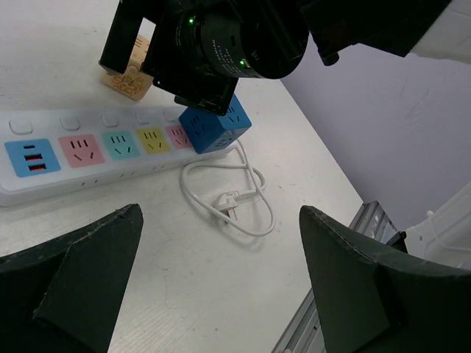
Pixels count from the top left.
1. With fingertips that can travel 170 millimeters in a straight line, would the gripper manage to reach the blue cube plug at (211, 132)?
nope
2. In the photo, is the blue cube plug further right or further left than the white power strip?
right
